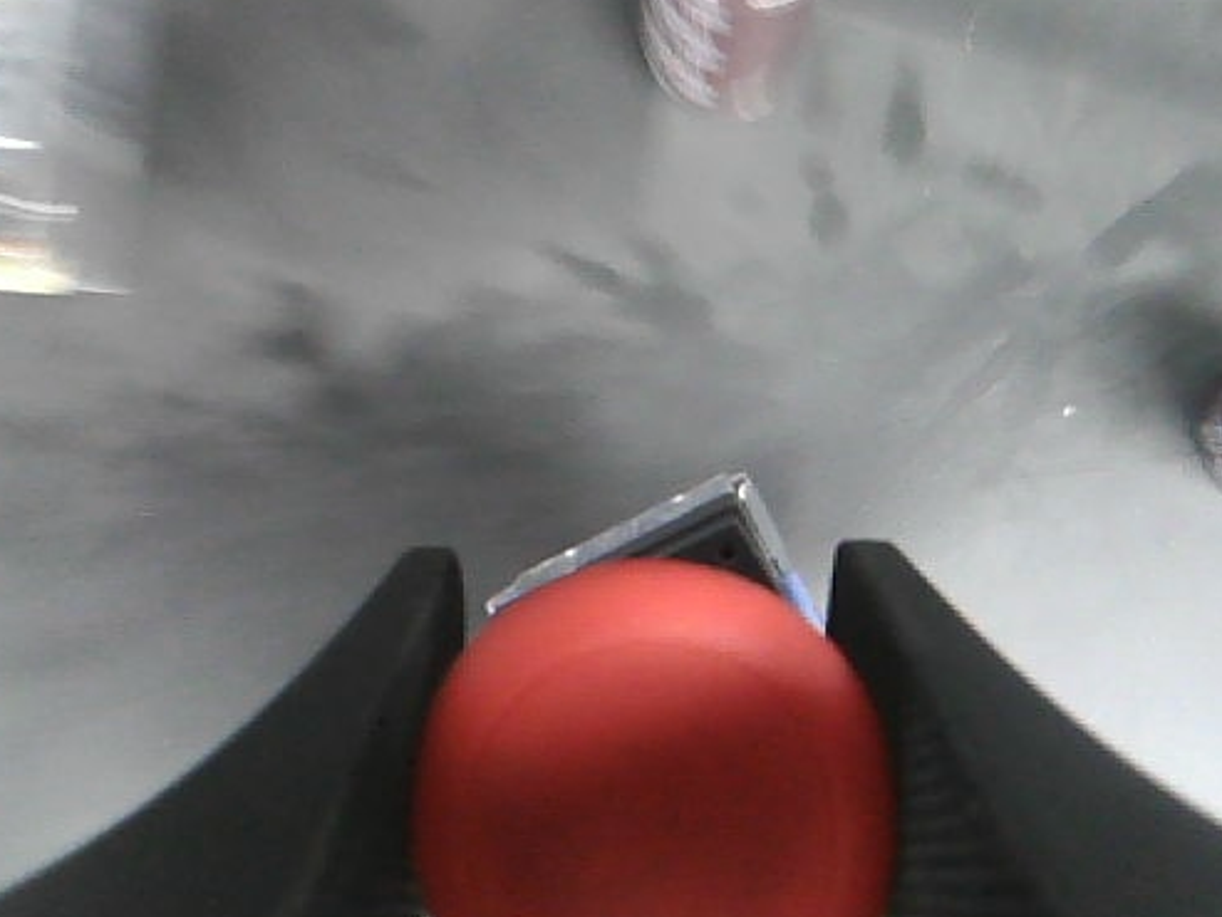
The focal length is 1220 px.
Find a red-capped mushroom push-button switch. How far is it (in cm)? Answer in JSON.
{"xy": [653, 779], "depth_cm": 8.9}
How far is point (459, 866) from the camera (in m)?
0.089
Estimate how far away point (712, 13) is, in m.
0.210
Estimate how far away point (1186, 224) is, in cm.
24.7
